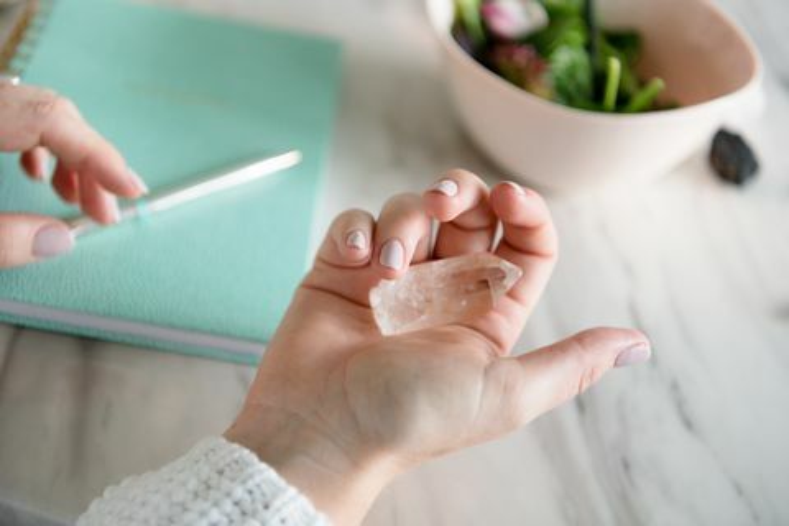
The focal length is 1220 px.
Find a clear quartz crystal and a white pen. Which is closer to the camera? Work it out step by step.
Clear quartz crystal: at (442, 293), depth ≈ 52.3 cm
White pen: at (193, 189), depth ≈ 59.0 cm
Comparison: 52.3 < 59.0
Closer: clear quartz crystal
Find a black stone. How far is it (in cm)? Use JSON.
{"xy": [733, 158], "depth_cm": 66.0}
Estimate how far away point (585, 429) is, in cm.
54.5
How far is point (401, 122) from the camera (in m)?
0.676
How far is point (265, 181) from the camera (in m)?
0.612
